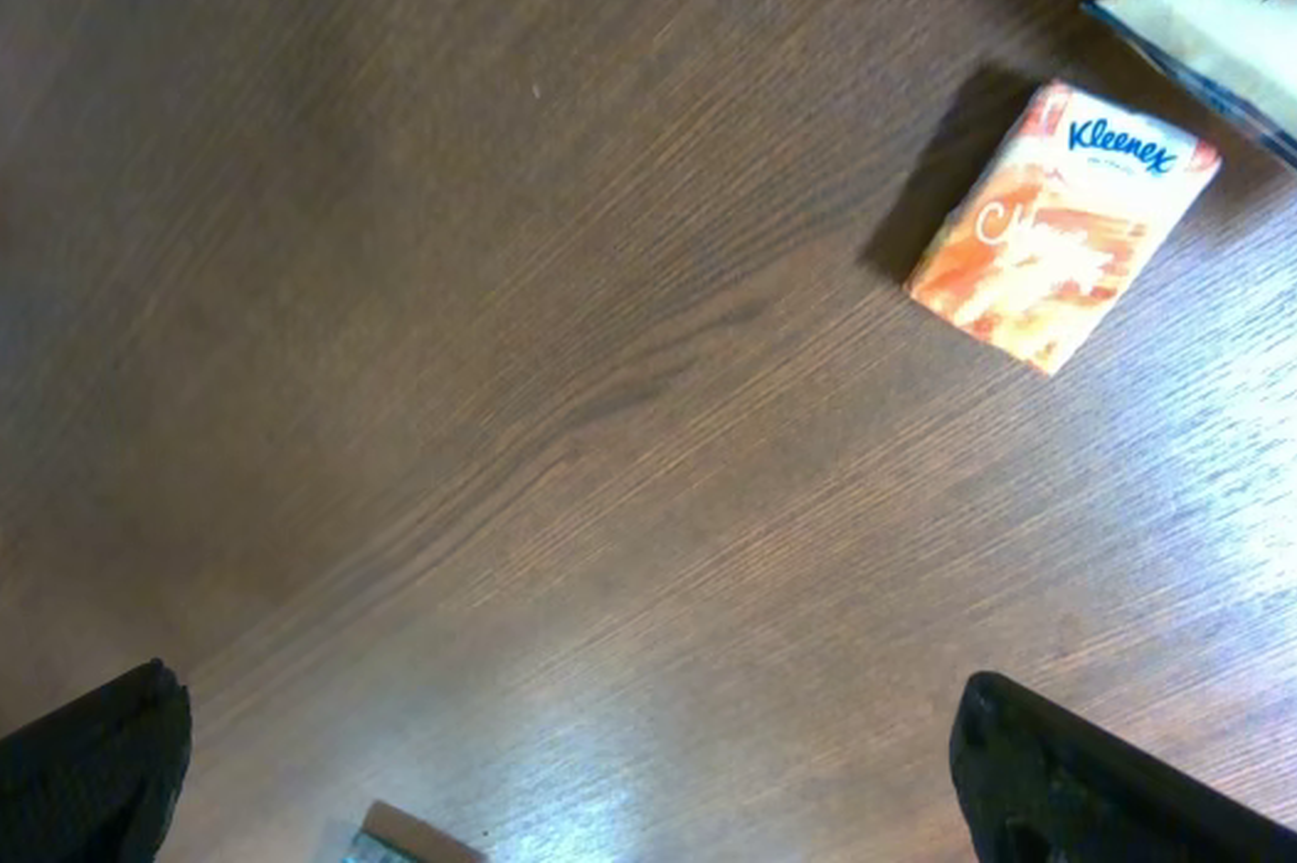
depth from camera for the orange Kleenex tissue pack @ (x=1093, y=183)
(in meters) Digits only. 0.233
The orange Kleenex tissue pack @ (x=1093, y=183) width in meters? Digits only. 0.053
